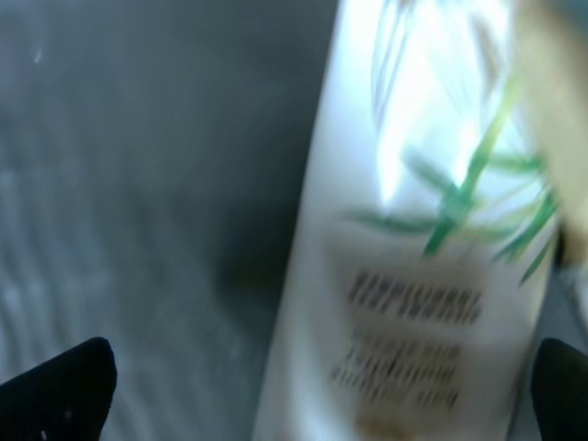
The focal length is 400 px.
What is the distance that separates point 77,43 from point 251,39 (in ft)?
0.183

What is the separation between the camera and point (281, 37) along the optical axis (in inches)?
4.47

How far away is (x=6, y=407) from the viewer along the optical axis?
65mm

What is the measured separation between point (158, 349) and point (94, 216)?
0.049 m

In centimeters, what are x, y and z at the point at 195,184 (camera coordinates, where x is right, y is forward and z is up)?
(-3.0, 12.4, 1.1)

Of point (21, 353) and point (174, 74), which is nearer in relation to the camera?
point (174, 74)

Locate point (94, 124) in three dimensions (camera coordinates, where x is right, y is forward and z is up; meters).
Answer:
(-0.063, 0.128, 0.030)

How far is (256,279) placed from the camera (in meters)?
0.125

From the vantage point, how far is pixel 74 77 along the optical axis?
0.128 metres

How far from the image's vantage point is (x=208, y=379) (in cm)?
13.3

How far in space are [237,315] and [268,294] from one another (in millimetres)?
13

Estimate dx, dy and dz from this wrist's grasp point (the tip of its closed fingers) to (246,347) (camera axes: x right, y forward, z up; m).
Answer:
(-0.019, 0.034, -0.007)

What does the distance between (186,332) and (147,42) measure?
0.091 metres

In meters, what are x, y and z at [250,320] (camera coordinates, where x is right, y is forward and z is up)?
(-0.014, 0.127, -0.032)

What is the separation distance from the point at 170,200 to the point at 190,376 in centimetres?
5.9

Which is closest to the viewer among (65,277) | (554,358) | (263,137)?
(554,358)

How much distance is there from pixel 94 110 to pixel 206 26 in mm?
45

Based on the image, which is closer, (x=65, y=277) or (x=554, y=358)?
(x=554, y=358)

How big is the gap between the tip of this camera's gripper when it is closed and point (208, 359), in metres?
0.050

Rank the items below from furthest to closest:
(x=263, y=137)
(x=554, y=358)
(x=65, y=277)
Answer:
(x=65, y=277) > (x=263, y=137) > (x=554, y=358)

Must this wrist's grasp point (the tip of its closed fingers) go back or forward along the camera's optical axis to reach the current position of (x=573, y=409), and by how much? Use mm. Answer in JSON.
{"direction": "back", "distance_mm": 23}

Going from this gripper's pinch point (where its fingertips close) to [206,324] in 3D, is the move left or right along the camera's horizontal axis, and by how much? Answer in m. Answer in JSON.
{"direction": "left", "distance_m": 0.033}

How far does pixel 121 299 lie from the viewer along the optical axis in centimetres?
13.5

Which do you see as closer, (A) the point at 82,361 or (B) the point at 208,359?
(A) the point at 82,361

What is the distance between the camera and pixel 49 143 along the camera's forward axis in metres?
0.133

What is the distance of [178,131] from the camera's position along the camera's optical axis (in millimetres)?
123

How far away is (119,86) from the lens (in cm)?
12.5
